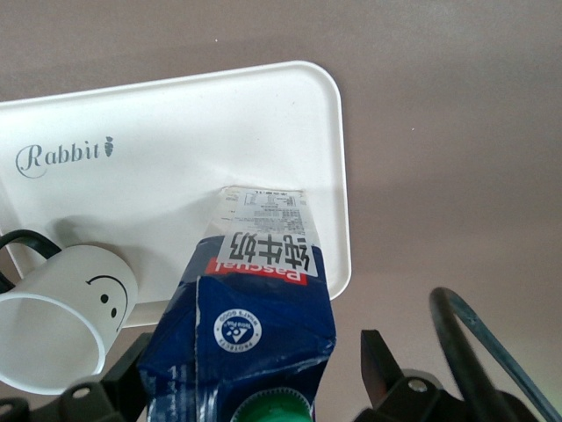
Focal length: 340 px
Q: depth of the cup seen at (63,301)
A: Around 0.237 m.
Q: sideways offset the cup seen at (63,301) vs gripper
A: Left by 0.143 m.
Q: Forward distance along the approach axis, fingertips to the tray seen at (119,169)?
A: Around 0.135 m.
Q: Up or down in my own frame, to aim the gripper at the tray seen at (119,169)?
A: Up.
